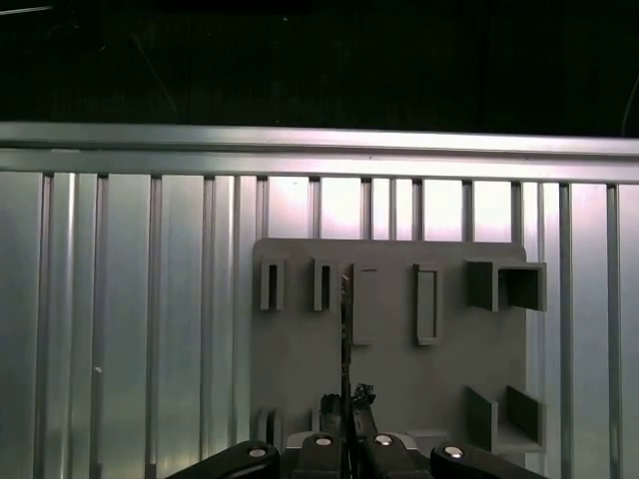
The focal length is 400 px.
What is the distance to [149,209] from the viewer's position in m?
0.292

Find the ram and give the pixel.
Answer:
(345, 318)

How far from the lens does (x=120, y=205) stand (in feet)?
0.953

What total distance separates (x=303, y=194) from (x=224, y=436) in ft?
0.622

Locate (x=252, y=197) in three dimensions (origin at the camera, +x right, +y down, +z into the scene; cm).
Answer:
(-5.1, -3.5, 29.7)

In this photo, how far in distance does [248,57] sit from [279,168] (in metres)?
0.931

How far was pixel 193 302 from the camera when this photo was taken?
0.291 meters

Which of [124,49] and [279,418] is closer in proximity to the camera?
[279,418]

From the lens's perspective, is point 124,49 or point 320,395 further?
point 124,49

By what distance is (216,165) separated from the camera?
0.296 m

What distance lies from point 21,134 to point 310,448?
312 millimetres

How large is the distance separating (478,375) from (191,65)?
3.588 feet

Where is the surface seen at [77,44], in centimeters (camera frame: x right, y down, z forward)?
(-66.2, -54.5, 106.7)

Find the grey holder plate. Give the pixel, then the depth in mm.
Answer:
(299, 359), 288 mm

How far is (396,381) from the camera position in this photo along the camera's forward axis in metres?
0.291

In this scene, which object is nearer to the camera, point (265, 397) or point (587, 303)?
point (265, 397)

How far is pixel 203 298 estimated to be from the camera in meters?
0.292

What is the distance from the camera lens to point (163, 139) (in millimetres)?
292

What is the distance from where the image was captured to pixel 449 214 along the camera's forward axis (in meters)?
0.304
